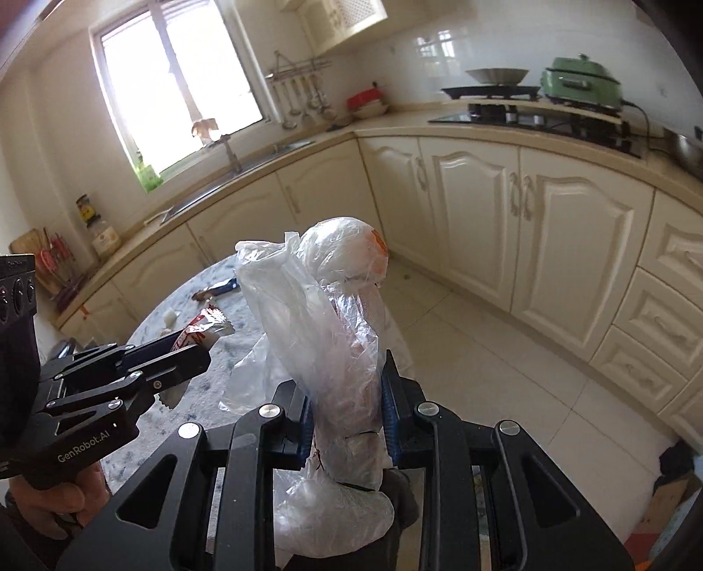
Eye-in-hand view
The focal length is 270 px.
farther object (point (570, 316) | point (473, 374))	Point (473, 374)
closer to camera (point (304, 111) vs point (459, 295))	Point (459, 295)
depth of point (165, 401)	4.5 inches
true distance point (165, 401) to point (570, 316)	37.9 inches
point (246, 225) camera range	40.0 inches
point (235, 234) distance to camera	39.7 inches
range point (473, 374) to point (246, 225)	40.3 inches
